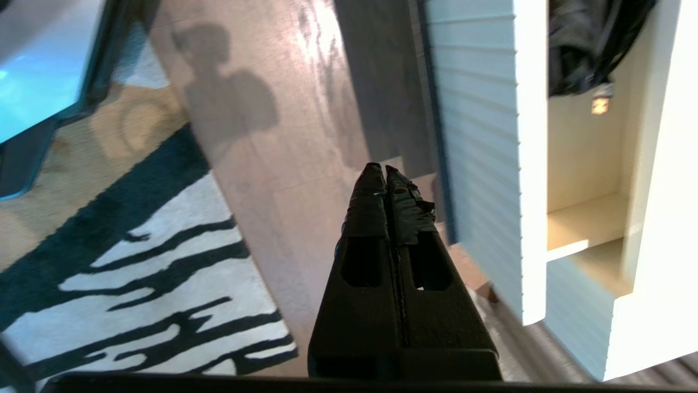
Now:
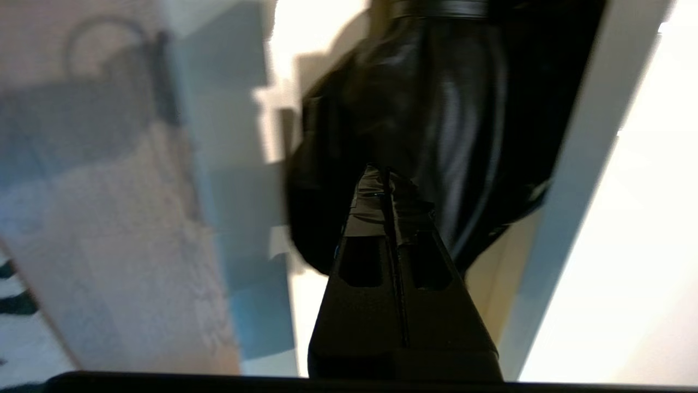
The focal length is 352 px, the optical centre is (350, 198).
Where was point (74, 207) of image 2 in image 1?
[270, 166]
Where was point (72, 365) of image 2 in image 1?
[271, 303]
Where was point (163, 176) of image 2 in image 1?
[326, 133]
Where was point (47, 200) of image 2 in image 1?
[253, 163]
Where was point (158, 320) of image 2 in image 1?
[328, 259]
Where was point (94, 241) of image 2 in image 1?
[283, 193]
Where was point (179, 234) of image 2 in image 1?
[340, 181]
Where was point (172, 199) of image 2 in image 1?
[333, 151]
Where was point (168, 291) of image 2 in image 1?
[334, 232]
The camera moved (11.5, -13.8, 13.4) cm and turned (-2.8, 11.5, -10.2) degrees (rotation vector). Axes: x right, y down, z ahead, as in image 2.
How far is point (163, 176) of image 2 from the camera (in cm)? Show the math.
Match in image 1: (326, 133)
Lens distortion: small
Without the rotation = (326, 133) rotated by (2.8, -11.5, 10.2) degrees = (267, 103)
Parallax in x = 267 - 163 = 104 px
Pixels from centre = 267 - 350 = -83 px
Depth = (focal length * move right - pixels from centre * move ahead) / parallax = (352 * 11.5 - (-83) * 13.4) / 104 = (4048 - (-1112.2)) / 104 = 5160.2 / 104 = 49.6 cm
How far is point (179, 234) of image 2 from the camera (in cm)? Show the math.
Match in image 1: (340, 181)
Lens distortion: small
Without the rotation = (340, 181) rotated by (2.8, -11.5, 10.2) degrees = (273, 155)
Parallax in x = 273 - 179 = 94 px
Pixels from centre = 273 - 350 = -77 px
Depth = (focal length * move right - pixels from centre * move ahead) / parallax = (352 * 11.5 - (-77) * 13.4) / 94 = (4048 - (-1031.8)) / 94 = 5079.8 / 94 = 54.0 cm
